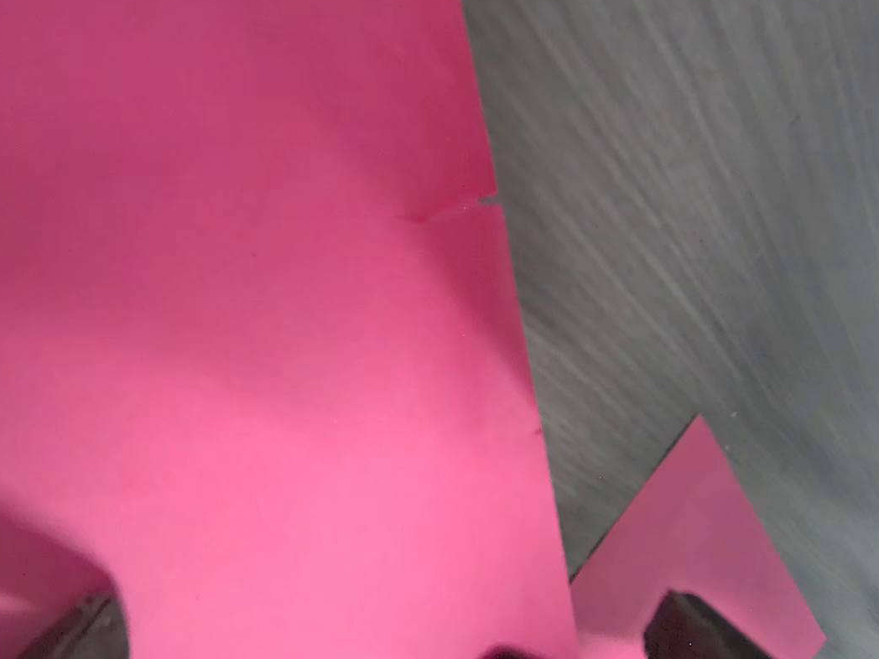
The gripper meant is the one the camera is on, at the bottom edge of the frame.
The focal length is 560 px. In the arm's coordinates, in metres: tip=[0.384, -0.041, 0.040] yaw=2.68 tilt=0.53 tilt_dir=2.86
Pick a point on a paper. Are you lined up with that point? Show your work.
Paper: at (169, 264)
Going straight down, the gripper lands at: (328, 554)
Error right in the image: about -0.022 m
Error up in the image: about 0.060 m
Image right, in the arm's axes = (cos(yaw), sin(yaw)) = (cos(2.68), sin(2.68)) = (-0.895, 0.445)
Image up, in the arm's axes = (-sin(yaw), cos(yaw)) = (-0.445, -0.895)
Move = error right * image right + error up * image up = -0.022 * (-0.895, 0.445) + 0.060 * (-0.445, -0.895) = (-0.007, -0.063) m
New position = tip + move = (0.384, -0.041) + (-0.007, -0.063) = (0.377, -0.104) m
Distance to move = sqrt((-0.007)^2 + (-0.063)^2) = 0.063 m
Lined up (within 0.02 m)? 0.063 >= 0.02, so no
